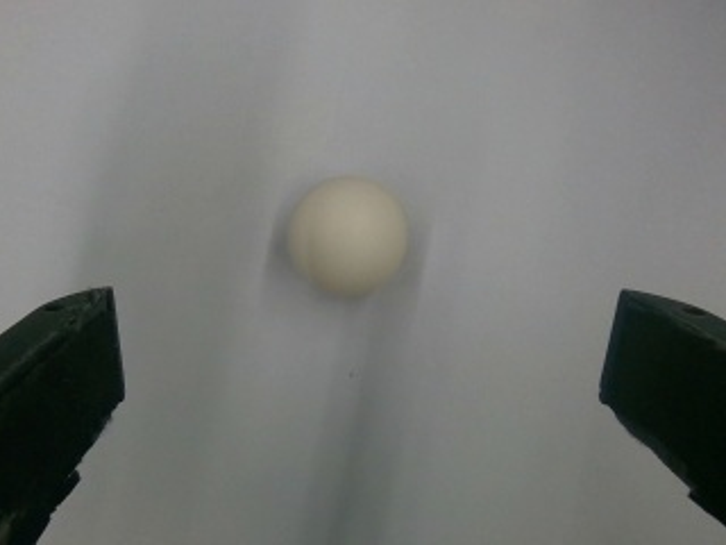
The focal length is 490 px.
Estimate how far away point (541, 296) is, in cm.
18.1
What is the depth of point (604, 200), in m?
0.181
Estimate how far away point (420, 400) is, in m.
0.183
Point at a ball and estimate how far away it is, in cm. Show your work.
Location: (348, 237)
Edges: (292, 213), (405, 260)
Span in pixels = sqrt((405 - 292)**2 + (260 - 213)**2) = 122 px
True span ~ 4.1 cm
Distance from the camera = focal length * true span / span in pixels = 490 * 4.1 / 122 = 16.5 cm
